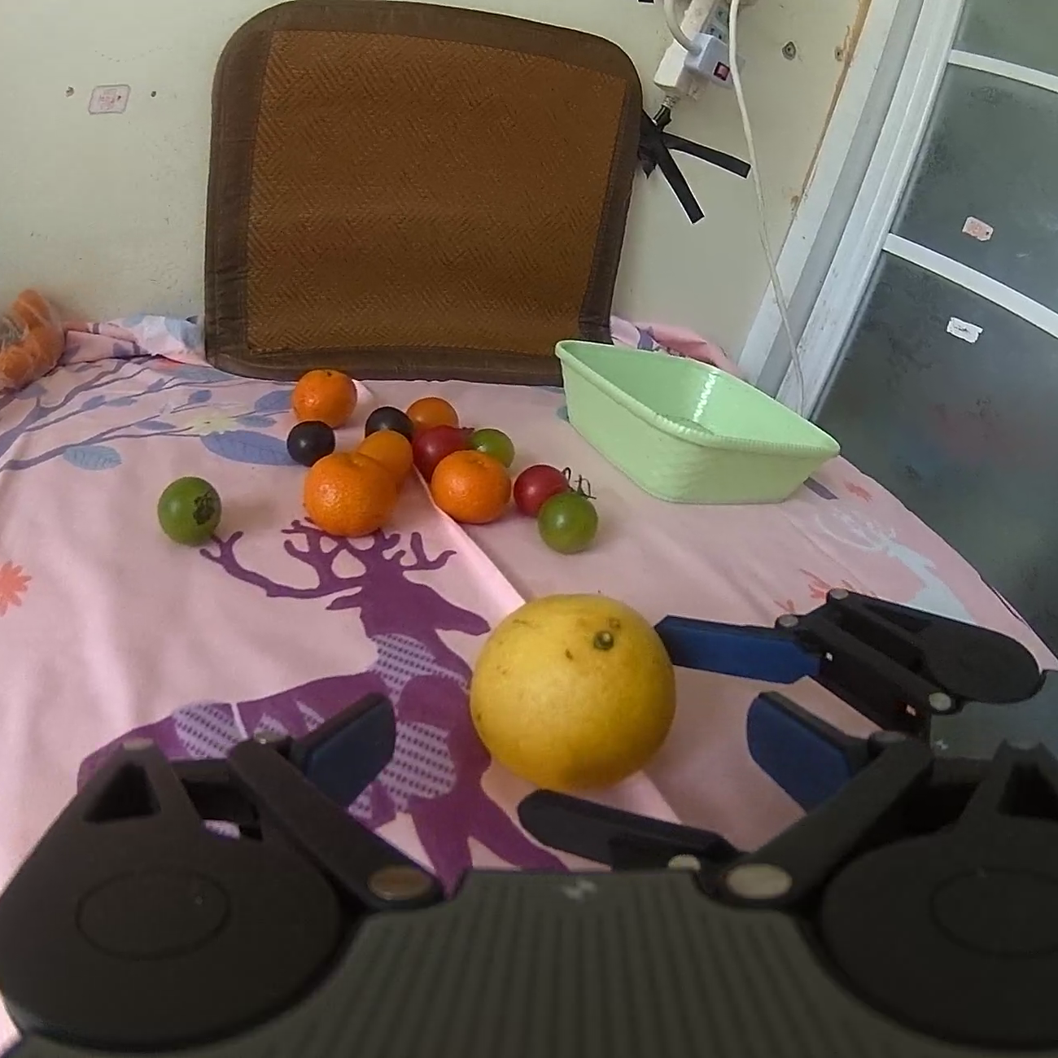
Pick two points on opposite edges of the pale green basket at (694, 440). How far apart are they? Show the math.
Actual size ≈ 18.3 cm
Edges: (565, 399), (817, 468)
Apparent size = sqrt((817 - 565)^2 + (468 - 399)^2) = 261 px
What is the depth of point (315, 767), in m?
0.101
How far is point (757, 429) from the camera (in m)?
0.465
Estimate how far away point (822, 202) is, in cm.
61.0
